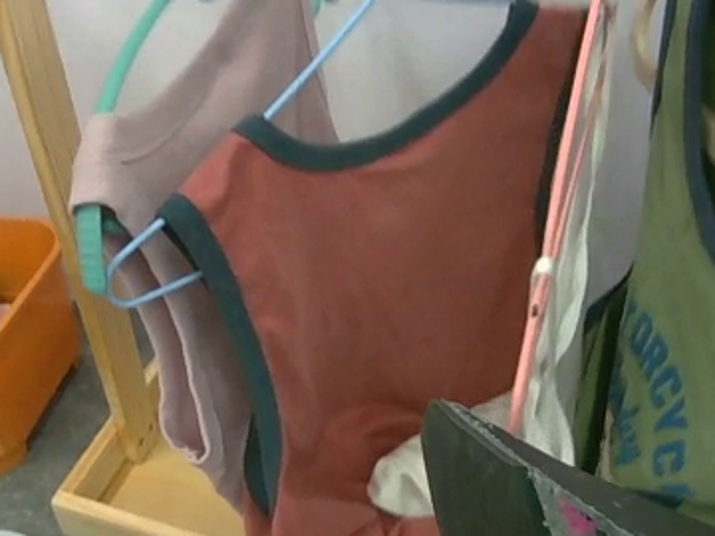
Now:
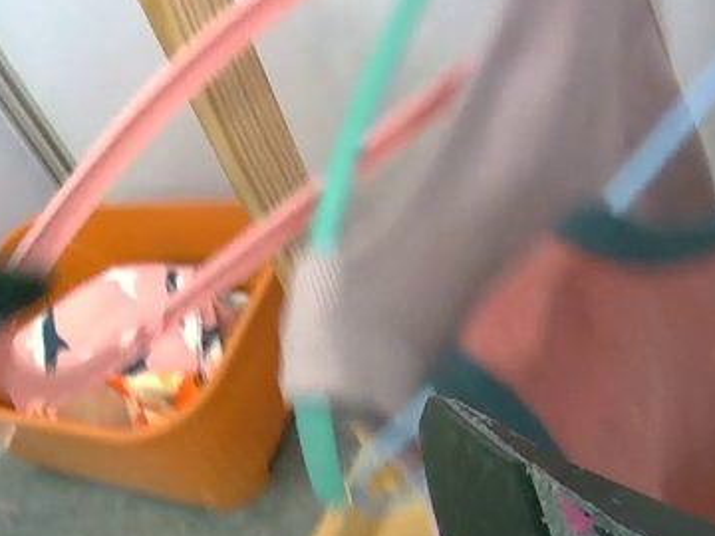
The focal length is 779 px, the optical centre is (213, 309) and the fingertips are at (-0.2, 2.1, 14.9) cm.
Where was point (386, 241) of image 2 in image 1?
[140, 126]
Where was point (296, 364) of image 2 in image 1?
[79, 187]
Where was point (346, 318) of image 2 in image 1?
[114, 159]
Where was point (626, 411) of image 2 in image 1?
[278, 268]
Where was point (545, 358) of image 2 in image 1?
[226, 206]
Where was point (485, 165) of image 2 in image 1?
[203, 113]
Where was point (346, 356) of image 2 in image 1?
[113, 184]
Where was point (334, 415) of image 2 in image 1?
[102, 218]
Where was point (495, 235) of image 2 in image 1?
[205, 148]
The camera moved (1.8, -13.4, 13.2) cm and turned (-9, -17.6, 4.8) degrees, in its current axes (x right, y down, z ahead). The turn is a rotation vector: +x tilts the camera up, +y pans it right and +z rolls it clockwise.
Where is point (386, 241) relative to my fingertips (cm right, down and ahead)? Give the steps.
Same point in image 1: (140, 126)
Lens distortion: small
Corrected for the turn = (140, 126) rotated by (9, 17.6, -4.8) degrees = (363, -17)
Parallax in y = -17 - 241 = -258 px
Pixels from centre = -17 - 309 = -326 px
Depth = (focal length · move down - pixels from centre · move ahead) / parallax = (779 · (-13.4) - (-326) · 13.2) / (-258) = (-10438.6 - (-4303.2)) / (-258) = -6135.4 / (-258) = 23.8 cm
Right of the camera = (x - centre x) · depth / focal length = (386 - 213) · 23.8 / 779 = 5.3 cm
Down from the camera = (y - centre y) · depth / focal length = (241 - 309) · 23.8 / 779 = -2.1 cm
From the fingertips = (right, down, depth) - fingertips = (5.3, -2.1, 23.8) - (-0.2, 2.1, 14.9) = (5.5, -4.2, 8.9) cm
Between the fingers? no
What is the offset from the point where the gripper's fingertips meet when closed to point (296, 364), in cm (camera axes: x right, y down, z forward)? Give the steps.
Same point in image 1: (79, 187)
Lens distortion: small
Corrected for the turn = (79, 187) rotated by (9, 17.6, -4.8) degrees = (305, 60)
Parallax in y = 60 - 364 = -304 px
Pixels from centre = 60 - 309 = -249 px
Depth = (focal length · move down - pixels from centre · move ahead) / parallax = (779 · (-13.4) - (-249) · 13.2) / (-304) = (-10438.6 - (-3286.8)) / (-304) = -7151.8 / (-304) = 23.5 cm
Right of the camera = (x - centre x) · depth / focal length = (296 - 213) · 23.5 / 779 = 2.5 cm
Down from the camera = (y - centre y) · depth / focal length = (364 - 309) · 23.5 / 779 = 1.7 cm
From the fingertips = (right, down, depth) - fingertips = (2.5, 1.7, 23.5) - (-0.2, 2.1, 14.9) = (2.7, -0.4, 8.6) cm
Between the fingers? no
